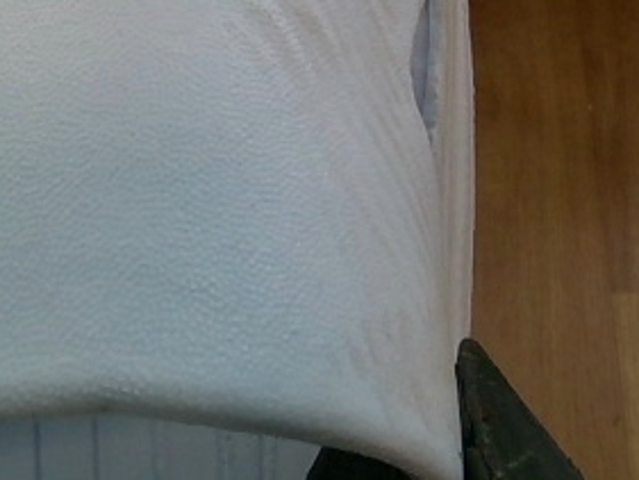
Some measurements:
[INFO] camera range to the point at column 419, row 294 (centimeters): 7.9
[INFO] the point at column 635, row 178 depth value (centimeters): 55.3
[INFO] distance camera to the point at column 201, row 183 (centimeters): 7.1
